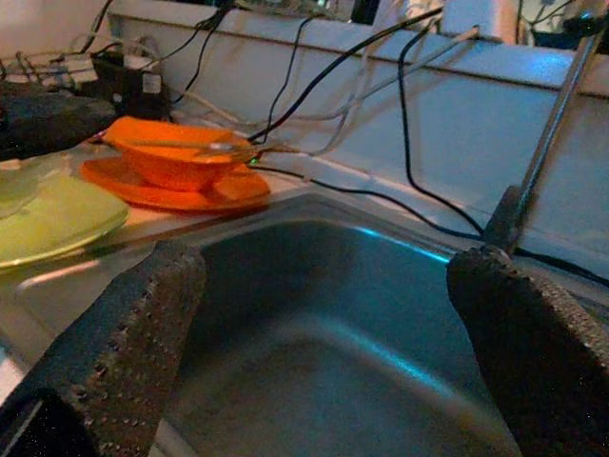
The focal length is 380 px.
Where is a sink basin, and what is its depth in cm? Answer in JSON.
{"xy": [328, 347], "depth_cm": 49.4}
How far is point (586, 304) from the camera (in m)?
0.38
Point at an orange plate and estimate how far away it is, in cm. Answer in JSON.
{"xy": [240, 189], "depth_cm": 48.6}
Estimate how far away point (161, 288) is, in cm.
7.4
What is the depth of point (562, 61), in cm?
38.2
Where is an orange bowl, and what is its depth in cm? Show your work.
Position in the image: (174, 168)
Edge pixels: (119, 149), (238, 164)
Size in pixels = sqrt((238 - 119)**2 + (164 - 149)**2) = 120 px
True size ~ 12.7 cm
Distance from the camera = focal length * true size / size in pixels = 380 * 12.7 / 120 = 40.2 cm
